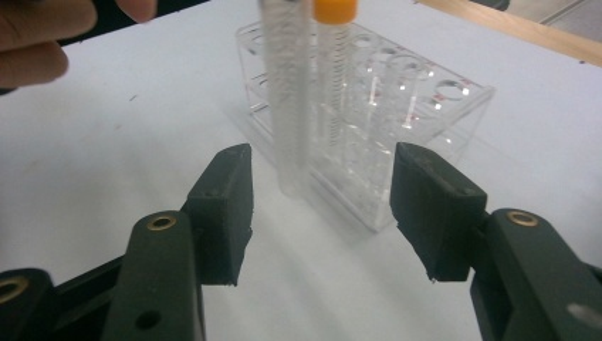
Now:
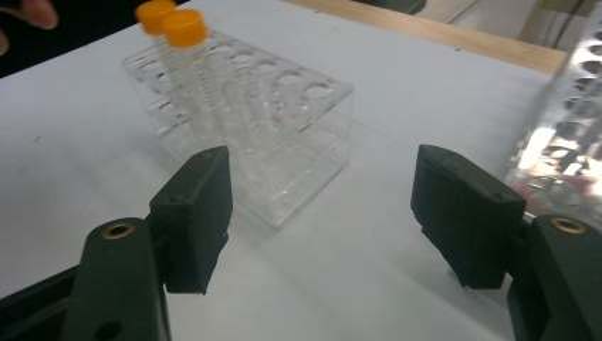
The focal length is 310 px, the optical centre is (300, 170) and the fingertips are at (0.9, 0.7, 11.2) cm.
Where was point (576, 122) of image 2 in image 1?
out of view
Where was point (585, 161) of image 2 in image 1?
out of view
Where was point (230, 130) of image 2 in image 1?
[350, 118]
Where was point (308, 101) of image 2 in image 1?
[443, 101]
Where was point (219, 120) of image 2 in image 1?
[338, 106]
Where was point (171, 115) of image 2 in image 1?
[268, 93]
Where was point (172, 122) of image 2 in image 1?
[269, 100]
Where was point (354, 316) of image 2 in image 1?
out of view
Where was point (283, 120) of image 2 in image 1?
[416, 117]
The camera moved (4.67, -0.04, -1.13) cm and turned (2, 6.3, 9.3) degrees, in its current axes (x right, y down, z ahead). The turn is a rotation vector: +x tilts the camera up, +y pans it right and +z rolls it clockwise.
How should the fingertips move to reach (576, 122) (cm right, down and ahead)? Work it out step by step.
Same point in image 1: out of view, so can't triangulate
Depth ≈ 15.6 cm
Right of the camera ≈ 14.1 cm
Down from the camera ≈ -2.4 cm
Offset = (right, down, depth) - fingertips = (14.1, -2.4, 15.6) - (0.9, 0.7, 11.2) = (13.2, -3.1, 4.4) cm
Would the fingertips close on that exact spot? no
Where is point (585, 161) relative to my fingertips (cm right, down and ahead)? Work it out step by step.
Same point in image 1: out of view, so can't triangulate
Depth ≈ 13.9 cm
Right of the camera = (x - centre x) * depth / focal length = (585 - 300) * 13.9 / 310 = 12.8 cm
Down from the camera = (y - centre y) * depth / focal length = (161 - 170) * 13.9 / 310 = -0.4 cm
Offset = (right, down, depth) - fingertips = (12.8, -0.4, 13.9) - (0.9, 0.7, 11.2) = (11.9, -1.1, 2.7) cm
Would the fingertips close on that exact spot? no
